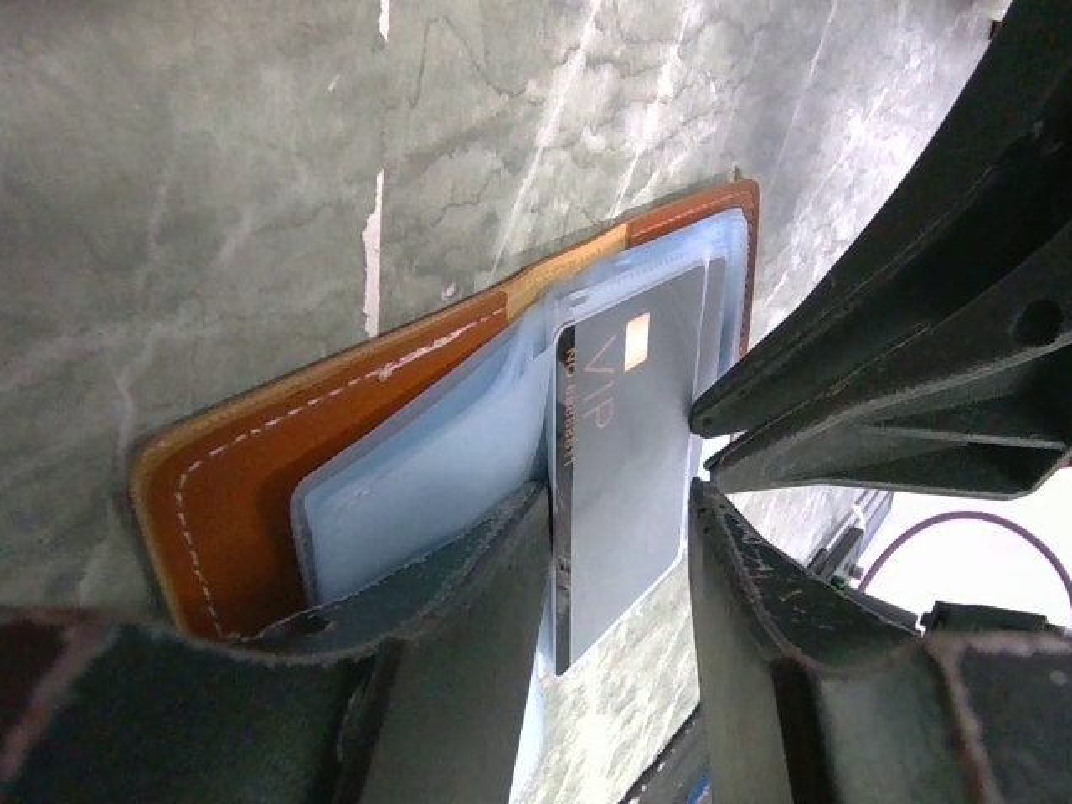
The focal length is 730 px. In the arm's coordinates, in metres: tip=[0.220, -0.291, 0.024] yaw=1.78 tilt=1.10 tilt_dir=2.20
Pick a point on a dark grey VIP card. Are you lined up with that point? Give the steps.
Dark grey VIP card: at (622, 453)
Going straight down, the gripper lands at: (587, 482)
Gap right in the image ≈ 0.013 m
Gap up in the image ≈ 0.001 m
Image right, in the arm's axes = (cos(yaw), sin(yaw)) = (cos(1.78), sin(1.78)) = (-0.208, 0.978)
Image up, in the arm's axes = (-sin(yaw), cos(yaw)) = (-0.978, -0.208)
Move = gap right × image right + gap up × image up = 0.013 × (-0.208, 0.978) + 0.001 × (-0.978, -0.208) = (-0.004, 0.013) m
Goal = tip + move = (0.220, -0.291) + (-0.004, 0.013) = (0.216, -0.278) m
Distance to move = √((-0.004)² + 0.013²) = 0.014 m
Lined up (within 0.02 m)? 0.014 < 0.02, so yes
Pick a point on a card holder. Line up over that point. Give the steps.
Card holder: at (237, 486)
Going straight down, the gripper lands at: (587, 482)
Gap right in the image ≈ -0.065 m
Gap up in the image ≈ 0.036 m
Image right, in the arm's axes = (cos(yaw), sin(yaw)) = (cos(1.78), sin(1.78)) = (-0.208, 0.978)
Image up, in the arm's axes = (-sin(yaw), cos(yaw)) = (-0.978, -0.208)
Move = gap right × image right + gap up × image up = -0.065 × (-0.208, 0.978) + 0.036 × (-0.978, -0.208) = (-0.022, -0.071) m
Goal = tip + move = (0.220, -0.291) + (-0.022, -0.071) = (0.198, -0.362) m
Distance to move = √((-0.022)² + (-0.071)²) = 0.074 m
Lined up before the move (within 0.02 m)? 0.074 ≥ 0.02, so no
